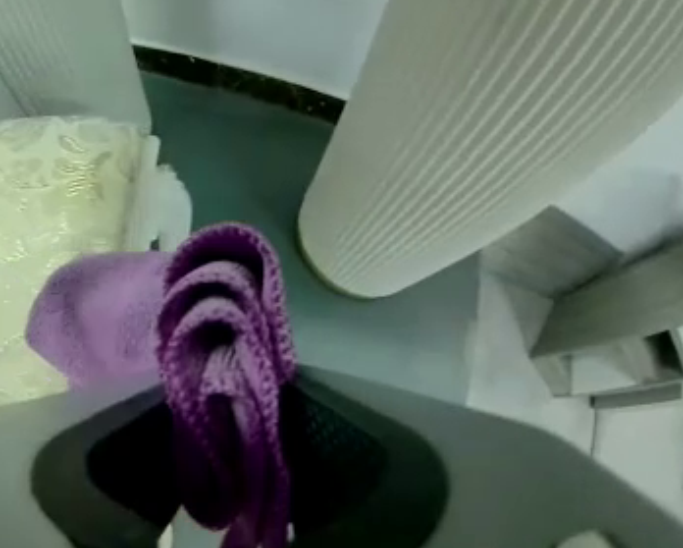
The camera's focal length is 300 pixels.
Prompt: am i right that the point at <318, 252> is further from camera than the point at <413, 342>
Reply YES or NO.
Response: NO

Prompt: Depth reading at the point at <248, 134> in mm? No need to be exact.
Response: about 658 millimeters

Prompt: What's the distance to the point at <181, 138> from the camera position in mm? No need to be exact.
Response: about 595 millimeters

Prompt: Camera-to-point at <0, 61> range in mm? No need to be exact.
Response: about 137 millimeters

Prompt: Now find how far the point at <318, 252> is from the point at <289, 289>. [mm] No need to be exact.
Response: about 103 millimeters

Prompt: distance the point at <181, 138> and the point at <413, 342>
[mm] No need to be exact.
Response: about 711 millimeters

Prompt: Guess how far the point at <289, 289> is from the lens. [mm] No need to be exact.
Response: about 591 millimeters

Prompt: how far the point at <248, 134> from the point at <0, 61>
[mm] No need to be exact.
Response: about 558 millimeters

